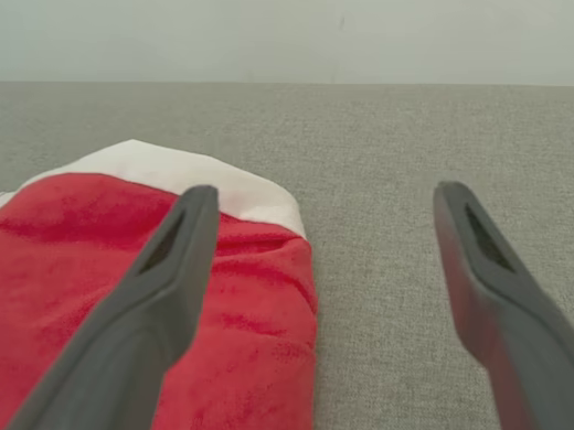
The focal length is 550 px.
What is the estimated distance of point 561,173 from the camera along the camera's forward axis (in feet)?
0.95

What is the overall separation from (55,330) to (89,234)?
0.147 feet

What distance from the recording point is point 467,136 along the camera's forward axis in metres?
0.33

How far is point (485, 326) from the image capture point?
8.0 centimetres

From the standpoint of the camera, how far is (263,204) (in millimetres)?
240

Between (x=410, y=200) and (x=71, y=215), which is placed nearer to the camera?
(x=71, y=215)

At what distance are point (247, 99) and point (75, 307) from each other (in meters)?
0.26

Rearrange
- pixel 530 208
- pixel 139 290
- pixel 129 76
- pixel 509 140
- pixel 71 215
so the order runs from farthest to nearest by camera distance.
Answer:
pixel 129 76
pixel 509 140
pixel 530 208
pixel 71 215
pixel 139 290

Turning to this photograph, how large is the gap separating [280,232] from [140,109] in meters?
0.24

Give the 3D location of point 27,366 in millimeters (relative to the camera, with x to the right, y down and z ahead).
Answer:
(-82, 48, 181)

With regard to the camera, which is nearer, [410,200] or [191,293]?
[191,293]

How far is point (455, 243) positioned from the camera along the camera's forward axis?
0.307 feet

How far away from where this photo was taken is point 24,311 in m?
0.19

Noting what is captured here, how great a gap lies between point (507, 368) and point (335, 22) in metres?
0.56

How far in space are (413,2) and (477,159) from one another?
310 mm

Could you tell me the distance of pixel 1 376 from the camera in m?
0.18

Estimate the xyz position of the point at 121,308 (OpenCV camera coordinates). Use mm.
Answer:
(-24, 14, 83)

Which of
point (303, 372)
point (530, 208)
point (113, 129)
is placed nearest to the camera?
point (303, 372)

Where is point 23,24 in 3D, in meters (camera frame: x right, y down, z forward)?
(-0.328, -0.239, 0.695)

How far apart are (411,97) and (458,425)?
26.7 cm

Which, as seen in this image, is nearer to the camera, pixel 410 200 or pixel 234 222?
pixel 234 222

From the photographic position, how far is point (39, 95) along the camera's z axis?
18.53 inches

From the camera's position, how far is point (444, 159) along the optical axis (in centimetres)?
31.2
